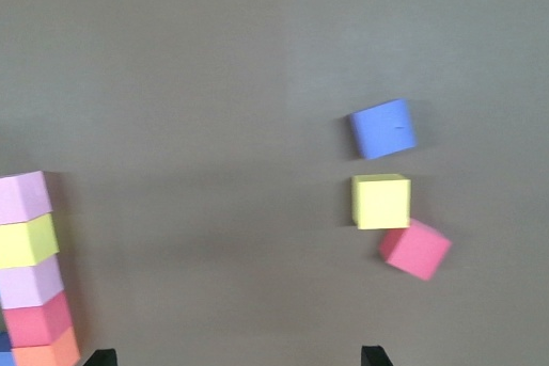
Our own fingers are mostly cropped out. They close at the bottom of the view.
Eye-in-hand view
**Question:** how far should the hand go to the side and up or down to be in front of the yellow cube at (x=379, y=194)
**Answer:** You'd go 15.4 centimeters right and 3.0 centimeters up.

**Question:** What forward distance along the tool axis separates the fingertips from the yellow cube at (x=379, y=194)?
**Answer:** Still 35.8 centimeters.

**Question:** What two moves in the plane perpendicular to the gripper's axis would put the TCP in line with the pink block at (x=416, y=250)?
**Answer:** Move 20.6 centimeters right and 4.2 centimeters down.

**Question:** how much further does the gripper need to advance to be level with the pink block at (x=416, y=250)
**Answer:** The pink block at (x=416, y=250) is 36.6 centimeters ahead.

